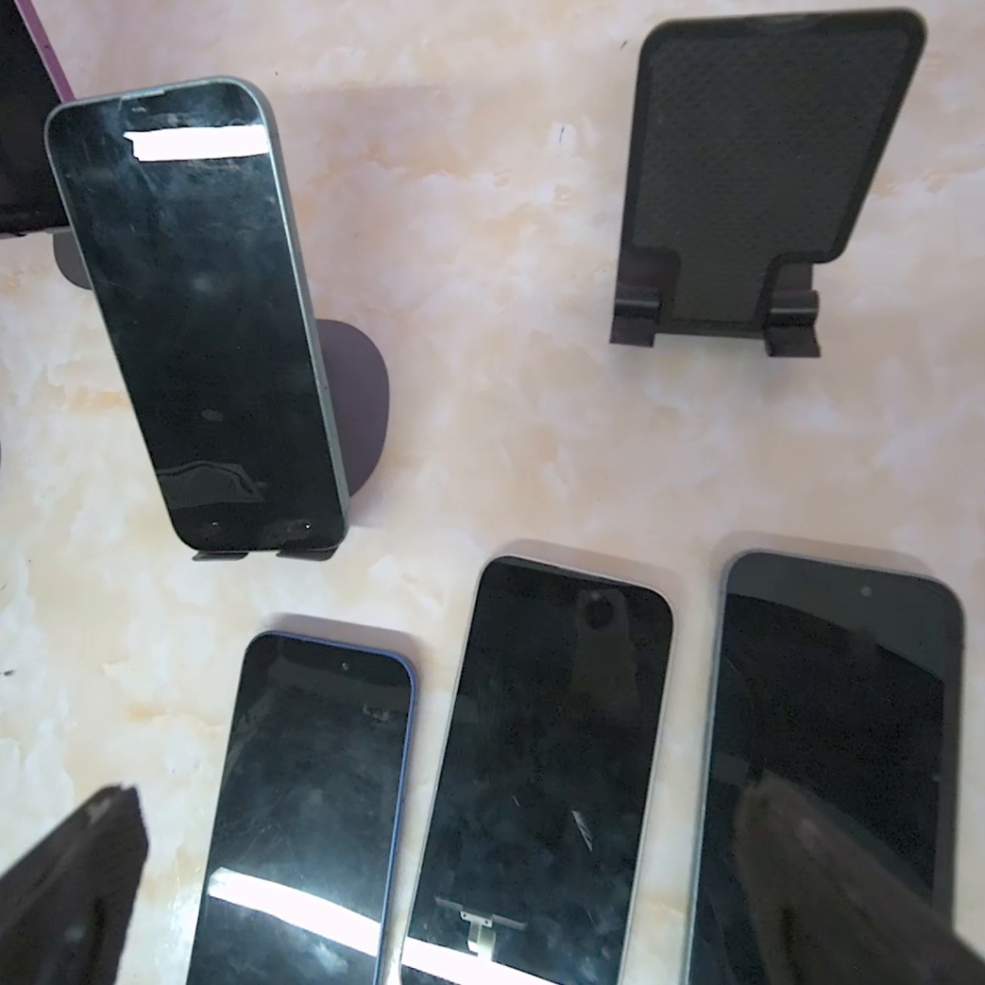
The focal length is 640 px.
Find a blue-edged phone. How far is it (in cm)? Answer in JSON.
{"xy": [286, 947], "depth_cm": 22.5}
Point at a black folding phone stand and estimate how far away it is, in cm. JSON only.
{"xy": [765, 97], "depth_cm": 17.0}
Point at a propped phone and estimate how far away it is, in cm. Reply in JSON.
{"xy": [167, 164], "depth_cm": 18.6}
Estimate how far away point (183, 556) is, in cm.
27.5
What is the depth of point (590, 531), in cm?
24.0
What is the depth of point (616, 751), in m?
0.214
